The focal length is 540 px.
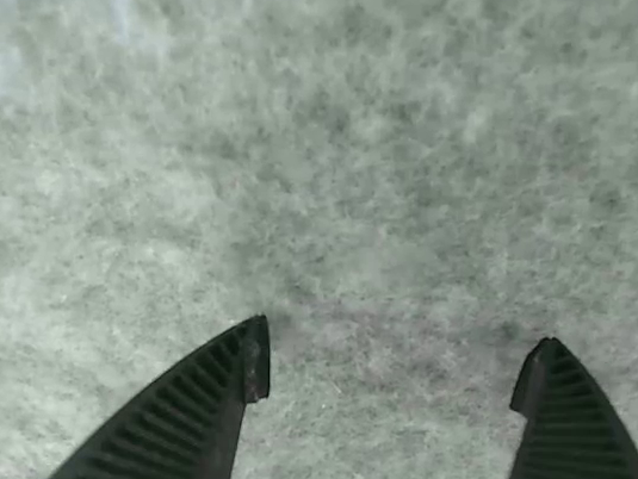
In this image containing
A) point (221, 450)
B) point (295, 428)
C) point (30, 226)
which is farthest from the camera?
point (295, 428)

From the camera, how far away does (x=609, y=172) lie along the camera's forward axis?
0.105m

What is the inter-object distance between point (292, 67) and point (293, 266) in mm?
41

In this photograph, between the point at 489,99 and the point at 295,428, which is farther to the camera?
the point at 295,428

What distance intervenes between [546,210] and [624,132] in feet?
0.064

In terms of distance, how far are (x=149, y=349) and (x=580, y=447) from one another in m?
0.092

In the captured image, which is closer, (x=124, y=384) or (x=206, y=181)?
(x=206, y=181)

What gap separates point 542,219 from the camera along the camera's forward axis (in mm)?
110

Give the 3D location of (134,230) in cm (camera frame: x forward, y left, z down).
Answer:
(11.3, 3.9, -0.2)

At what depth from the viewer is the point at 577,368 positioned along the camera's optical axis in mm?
104

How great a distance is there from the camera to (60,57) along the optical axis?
0.097 m

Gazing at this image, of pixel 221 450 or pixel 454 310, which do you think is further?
pixel 454 310

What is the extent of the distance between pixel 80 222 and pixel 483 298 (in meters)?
0.088

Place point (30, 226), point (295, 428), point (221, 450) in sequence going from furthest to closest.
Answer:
1. point (295, 428)
2. point (30, 226)
3. point (221, 450)

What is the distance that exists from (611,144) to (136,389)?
11.9 centimetres

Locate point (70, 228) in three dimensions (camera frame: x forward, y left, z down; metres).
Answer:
(0.113, 0.052, -0.002)

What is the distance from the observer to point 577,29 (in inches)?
3.70

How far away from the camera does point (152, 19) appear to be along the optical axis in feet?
0.309

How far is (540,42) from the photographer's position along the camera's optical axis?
3.74 inches

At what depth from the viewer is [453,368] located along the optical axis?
0.421 feet

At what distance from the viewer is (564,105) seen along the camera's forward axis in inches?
3.92

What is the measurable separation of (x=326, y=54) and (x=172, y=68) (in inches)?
1.10

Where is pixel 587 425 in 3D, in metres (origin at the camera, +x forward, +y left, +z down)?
(0.090, -0.045, 0.031)
